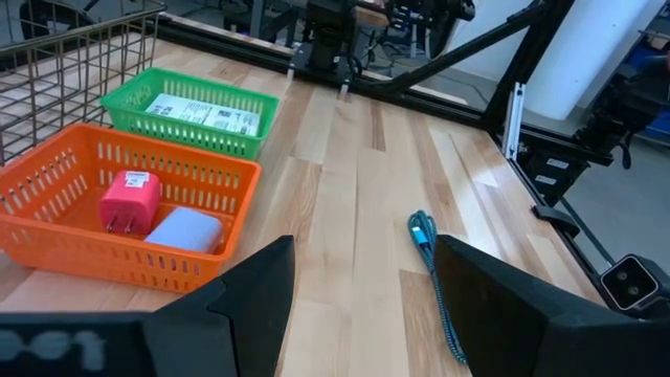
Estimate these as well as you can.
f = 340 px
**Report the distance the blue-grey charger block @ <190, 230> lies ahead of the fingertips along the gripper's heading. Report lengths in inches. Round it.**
5 in

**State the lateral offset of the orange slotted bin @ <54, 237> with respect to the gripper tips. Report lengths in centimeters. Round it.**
17 cm to the left

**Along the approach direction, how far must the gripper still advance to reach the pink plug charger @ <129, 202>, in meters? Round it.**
0.13 m

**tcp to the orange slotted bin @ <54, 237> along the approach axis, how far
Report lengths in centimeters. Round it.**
8 cm

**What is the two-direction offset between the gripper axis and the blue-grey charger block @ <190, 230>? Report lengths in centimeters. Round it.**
12 cm to the left and 6 cm down

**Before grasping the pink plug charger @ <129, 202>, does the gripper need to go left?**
yes

